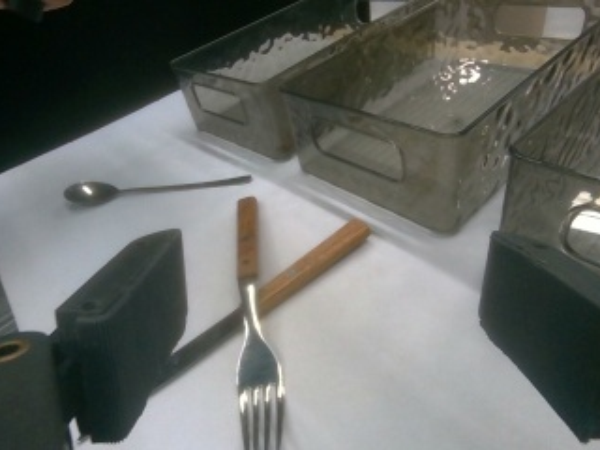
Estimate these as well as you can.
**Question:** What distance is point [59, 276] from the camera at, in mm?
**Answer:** 314 millimeters

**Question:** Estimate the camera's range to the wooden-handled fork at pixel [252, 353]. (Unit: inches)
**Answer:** 9.0 inches

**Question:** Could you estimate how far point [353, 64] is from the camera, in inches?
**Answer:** 14.1 inches

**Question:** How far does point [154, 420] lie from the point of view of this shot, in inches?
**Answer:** 8.3 inches

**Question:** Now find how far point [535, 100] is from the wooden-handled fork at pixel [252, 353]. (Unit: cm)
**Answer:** 24.1 centimeters

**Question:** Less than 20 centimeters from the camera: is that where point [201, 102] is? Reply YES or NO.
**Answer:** NO

